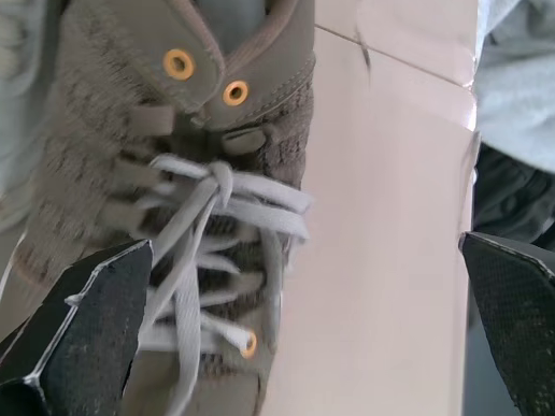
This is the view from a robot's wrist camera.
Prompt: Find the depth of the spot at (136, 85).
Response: 11.3 centimetres.

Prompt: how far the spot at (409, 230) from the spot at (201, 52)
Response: 17.2 centimetres.

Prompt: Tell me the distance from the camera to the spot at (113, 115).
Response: 11.5 centimetres.

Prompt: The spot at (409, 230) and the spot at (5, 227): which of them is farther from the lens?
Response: The spot at (409, 230).

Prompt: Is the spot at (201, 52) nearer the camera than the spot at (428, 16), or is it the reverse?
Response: The spot at (201, 52).

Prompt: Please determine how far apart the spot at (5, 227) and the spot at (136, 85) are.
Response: 7.9 centimetres.

